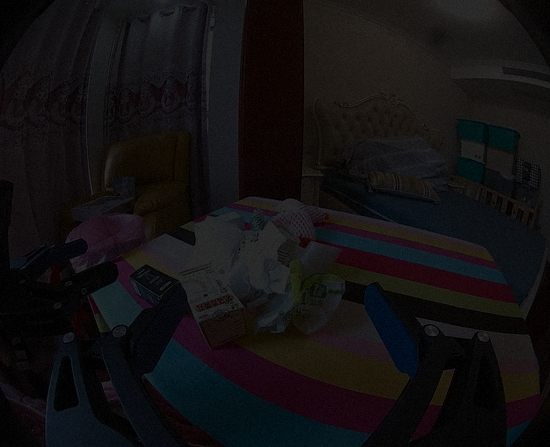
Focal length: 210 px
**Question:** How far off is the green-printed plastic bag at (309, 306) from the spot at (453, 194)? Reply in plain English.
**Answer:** ~2325 millimeters

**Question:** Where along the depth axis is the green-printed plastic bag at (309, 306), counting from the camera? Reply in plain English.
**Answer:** Somewhere near 213 millimeters.

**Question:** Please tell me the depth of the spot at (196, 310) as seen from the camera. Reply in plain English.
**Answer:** Somewhere near 198 millimeters.

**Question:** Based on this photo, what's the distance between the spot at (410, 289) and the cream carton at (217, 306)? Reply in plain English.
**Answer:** Around 292 millimeters, point to point.

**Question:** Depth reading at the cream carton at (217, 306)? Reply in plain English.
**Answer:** Estimated at 206 millimeters.

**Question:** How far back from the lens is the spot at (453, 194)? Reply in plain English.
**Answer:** Looks like 1614 millimeters.

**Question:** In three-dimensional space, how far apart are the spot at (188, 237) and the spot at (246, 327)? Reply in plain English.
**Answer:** It's about 306 millimeters.

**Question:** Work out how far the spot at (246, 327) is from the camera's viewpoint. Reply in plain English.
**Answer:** I'd estimate 218 millimeters.

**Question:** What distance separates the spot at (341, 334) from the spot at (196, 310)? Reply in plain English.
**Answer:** About 170 millimeters.

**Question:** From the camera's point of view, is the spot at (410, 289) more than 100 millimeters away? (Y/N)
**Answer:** Y

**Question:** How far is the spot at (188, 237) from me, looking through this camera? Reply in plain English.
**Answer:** Looks like 458 millimeters.

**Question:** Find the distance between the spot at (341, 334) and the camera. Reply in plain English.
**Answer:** About 225 millimeters from the camera.

